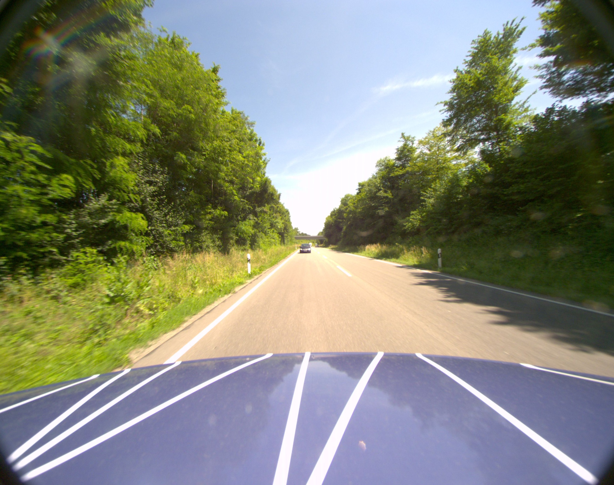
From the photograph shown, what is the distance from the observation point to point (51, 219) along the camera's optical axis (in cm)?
571

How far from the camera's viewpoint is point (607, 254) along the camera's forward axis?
25.8 ft

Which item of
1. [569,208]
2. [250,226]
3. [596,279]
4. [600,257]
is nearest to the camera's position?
[596,279]

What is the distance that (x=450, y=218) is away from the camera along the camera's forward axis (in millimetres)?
19330

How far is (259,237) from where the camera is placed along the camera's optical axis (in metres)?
29.5

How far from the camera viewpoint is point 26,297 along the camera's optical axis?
482cm

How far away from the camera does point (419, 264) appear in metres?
13.0

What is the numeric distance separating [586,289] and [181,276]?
1179cm

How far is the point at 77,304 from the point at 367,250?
25160 mm

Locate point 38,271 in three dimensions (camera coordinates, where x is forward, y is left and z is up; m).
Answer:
(5.57, 6.98, -0.69)

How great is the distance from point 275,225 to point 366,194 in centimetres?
1759

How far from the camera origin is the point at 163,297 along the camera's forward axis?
5.76 meters

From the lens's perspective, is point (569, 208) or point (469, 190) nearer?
point (569, 208)

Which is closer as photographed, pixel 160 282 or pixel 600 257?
pixel 160 282

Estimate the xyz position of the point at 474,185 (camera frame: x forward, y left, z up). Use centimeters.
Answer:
(1495, -1153, 410)

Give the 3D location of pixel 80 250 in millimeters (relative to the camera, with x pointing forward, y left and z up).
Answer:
(6753, 7141, -163)

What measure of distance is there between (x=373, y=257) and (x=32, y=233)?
20.5 metres

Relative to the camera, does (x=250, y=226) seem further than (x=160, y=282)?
Yes

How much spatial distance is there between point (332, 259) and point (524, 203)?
13.6m

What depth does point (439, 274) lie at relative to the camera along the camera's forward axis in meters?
9.89

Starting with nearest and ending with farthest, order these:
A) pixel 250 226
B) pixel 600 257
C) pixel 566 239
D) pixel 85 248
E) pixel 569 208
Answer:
pixel 85 248
pixel 600 257
pixel 566 239
pixel 569 208
pixel 250 226

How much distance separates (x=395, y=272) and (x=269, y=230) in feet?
103

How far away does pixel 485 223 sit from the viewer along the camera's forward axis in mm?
15001
